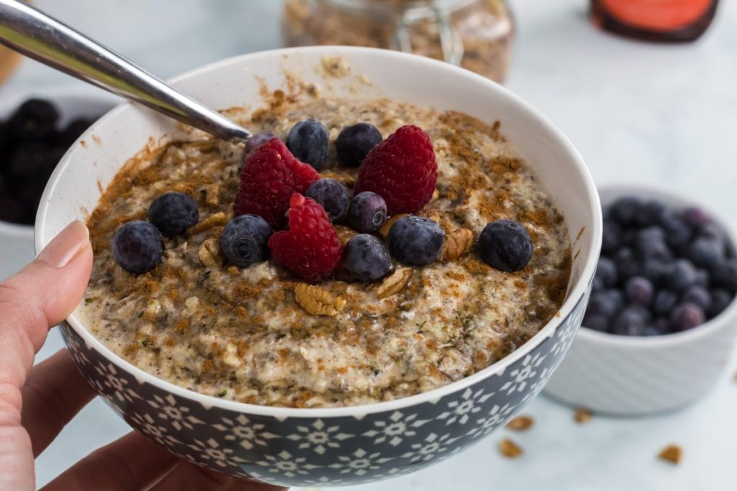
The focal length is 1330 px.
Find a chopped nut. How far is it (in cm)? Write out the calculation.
Location: (317, 300)
Endpoints: (294, 292), (342, 308)
Span in pixels = √((342 - 294)² + (308 - 292)²) = 51 px
Actual span ≈ 1.3 cm
Depth = focal length × actual span / span in pixels = 1330 × 1.3 / 51 = 33.9 cm
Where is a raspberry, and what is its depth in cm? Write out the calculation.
Location: (400, 171)
Endpoints: (387, 210), (421, 129)
Span in pixels = √((421 - 387)² + (210 - 129)²) = 88 px
Actual span ≈ 2.4 cm
Depth = focal length × actual span / span in pixels = 1330 × 2.4 / 88 = 36.3 cm
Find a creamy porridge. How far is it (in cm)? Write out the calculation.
Location: (350, 315)
Endpoints: (89, 294), (568, 253)
Span in pixels = √((568 - 89)² + (294 - 253)²) = 481 px
Actual span ≈ 12.4 cm
Depth = focal length × actual span / span in pixels = 1330 × 12.4 / 481 = 34.3 cm
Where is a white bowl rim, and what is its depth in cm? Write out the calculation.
Location: (389, 403)
Endpoints: (70, 319), (601, 209)
Span in pixels = √((601 - 70)² + (319 - 209)²) = 542 px
Actual span ≈ 13.2 cm
Depth = focal length × actual span / span in pixels = 1330 × 13.2 / 542 = 32.4 cm
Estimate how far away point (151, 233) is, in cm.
35.0
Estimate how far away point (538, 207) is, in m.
0.37
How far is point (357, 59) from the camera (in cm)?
40.4
